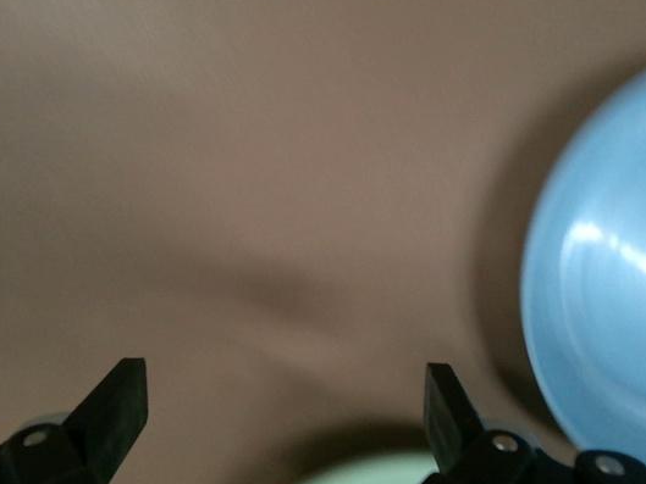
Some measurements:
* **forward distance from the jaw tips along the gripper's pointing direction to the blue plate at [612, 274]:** 5 cm
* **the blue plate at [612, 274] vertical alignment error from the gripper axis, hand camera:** Up 3 cm
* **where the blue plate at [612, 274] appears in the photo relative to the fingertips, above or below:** Above
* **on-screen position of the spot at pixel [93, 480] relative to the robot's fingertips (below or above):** Below
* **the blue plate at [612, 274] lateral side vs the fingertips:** Right
